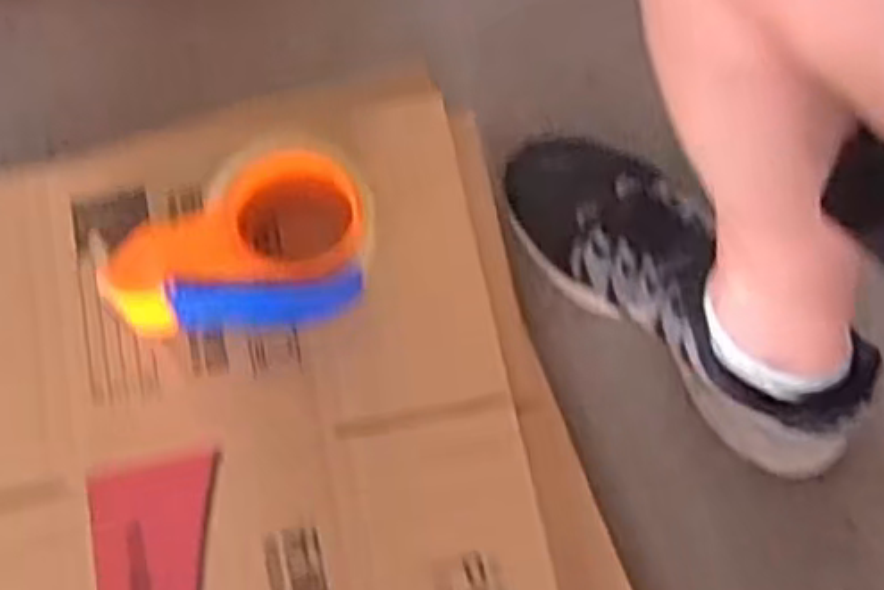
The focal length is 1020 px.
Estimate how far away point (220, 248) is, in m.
0.582
